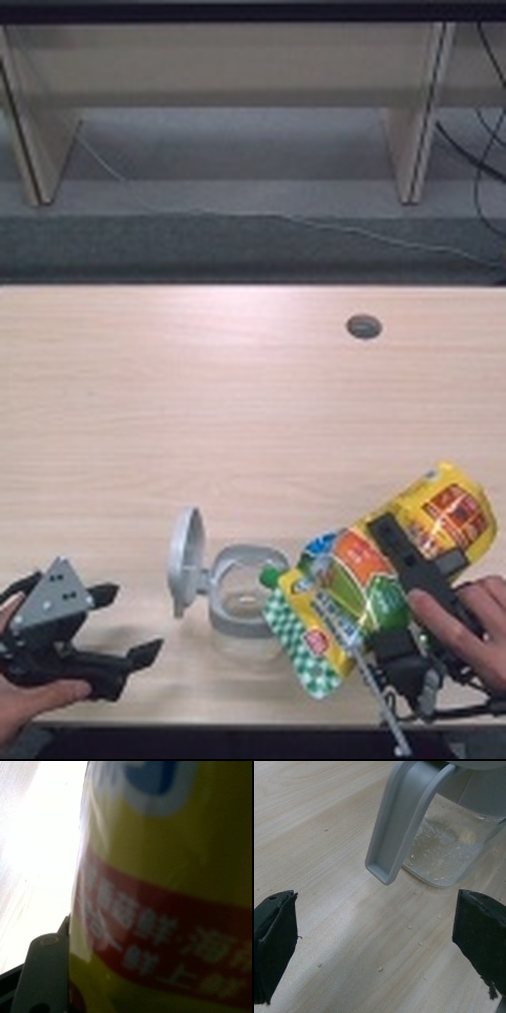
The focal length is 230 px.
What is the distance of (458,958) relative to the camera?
0.490ft

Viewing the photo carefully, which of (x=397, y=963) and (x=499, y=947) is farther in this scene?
(x=397, y=963)

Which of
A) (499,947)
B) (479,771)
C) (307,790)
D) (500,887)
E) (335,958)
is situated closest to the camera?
(499,947)

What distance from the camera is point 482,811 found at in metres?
0.12

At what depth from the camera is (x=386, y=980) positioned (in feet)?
0.44

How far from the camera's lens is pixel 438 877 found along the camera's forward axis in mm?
171

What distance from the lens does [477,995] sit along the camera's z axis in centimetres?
13.9

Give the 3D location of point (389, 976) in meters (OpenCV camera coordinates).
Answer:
(0.005, 0.053, 0.134)

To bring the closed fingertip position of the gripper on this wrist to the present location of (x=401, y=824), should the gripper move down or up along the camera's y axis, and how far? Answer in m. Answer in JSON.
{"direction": "up", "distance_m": 0.039}

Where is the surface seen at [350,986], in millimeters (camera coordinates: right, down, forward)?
(-17, 56, 127)

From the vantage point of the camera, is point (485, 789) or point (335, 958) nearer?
point (485, 789)

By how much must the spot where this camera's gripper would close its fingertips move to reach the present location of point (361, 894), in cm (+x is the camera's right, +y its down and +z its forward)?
(-1.2, -0.2, 4.9)

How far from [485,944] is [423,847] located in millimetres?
91

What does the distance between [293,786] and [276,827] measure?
0.06 m

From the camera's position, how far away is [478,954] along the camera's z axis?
0.285ft

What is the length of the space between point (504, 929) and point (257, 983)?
0.08 m

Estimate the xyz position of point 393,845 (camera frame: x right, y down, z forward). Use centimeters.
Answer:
(0.7, -2.3, 12.8)

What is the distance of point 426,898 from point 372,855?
58mm

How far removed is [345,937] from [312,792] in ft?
0.50

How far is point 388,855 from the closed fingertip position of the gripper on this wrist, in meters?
0.03

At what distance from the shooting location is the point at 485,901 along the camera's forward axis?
9.0 cm

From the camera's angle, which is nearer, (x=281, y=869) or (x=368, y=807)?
(x=281, y=869)

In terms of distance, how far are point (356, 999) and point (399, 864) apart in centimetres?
7.9

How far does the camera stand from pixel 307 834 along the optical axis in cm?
18.6

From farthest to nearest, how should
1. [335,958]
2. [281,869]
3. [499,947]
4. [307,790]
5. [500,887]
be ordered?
[307,790]
[500,887]
[281,869]
[335,958]
[499,947]

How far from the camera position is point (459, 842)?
14.4 centimetres

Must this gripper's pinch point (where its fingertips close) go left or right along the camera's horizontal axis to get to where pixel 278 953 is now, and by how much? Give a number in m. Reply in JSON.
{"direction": "left", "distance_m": 0.033}
